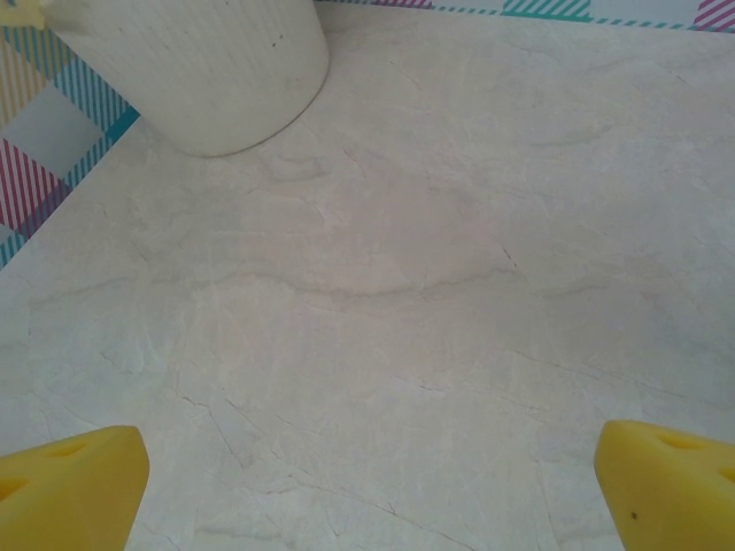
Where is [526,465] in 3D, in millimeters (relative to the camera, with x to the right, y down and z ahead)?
(98, 112, 266)

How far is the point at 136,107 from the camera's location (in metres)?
0.435

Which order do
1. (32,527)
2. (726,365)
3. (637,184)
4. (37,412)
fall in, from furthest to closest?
(37,412) → (637,184) → (726,365) → (32,527)

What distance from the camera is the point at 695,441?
0.259 feet

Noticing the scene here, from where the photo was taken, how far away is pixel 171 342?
39.4 centimetres

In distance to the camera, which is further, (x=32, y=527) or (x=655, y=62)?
(x=655, y=62)

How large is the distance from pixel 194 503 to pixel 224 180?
1.002ft

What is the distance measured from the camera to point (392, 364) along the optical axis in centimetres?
32.1

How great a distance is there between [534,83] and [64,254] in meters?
0.520

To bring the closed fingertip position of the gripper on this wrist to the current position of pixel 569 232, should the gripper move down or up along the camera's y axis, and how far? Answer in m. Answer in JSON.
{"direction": "up", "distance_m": 0.067}

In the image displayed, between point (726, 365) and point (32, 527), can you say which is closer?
point (32, 527)

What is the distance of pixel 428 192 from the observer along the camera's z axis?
38.3 cm

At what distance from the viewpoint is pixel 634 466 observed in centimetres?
8.1

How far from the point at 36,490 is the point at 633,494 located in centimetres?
9.9

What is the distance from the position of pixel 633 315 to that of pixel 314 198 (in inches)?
10.80

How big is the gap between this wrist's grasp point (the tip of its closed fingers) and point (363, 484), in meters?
0.220

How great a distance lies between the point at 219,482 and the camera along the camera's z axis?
0.320m

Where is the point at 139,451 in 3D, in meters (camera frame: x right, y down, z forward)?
(-0.046, 0.036, 0.093)

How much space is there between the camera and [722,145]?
320 millimetres

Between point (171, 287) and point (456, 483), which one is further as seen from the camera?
point (171, 287)

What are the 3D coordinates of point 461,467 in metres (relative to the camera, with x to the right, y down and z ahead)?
(0.061, 0.117, 0.277)

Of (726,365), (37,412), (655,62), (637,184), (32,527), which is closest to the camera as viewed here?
(32,527)

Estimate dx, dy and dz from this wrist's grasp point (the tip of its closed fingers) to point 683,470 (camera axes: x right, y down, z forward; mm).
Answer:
(48, -5, -24)

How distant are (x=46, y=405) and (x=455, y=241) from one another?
1.282 feet

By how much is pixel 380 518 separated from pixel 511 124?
0.325 m

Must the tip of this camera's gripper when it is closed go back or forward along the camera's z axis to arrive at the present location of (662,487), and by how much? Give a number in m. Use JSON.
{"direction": "back", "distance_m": 0.019}

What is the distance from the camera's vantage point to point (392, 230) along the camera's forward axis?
14.80 inches
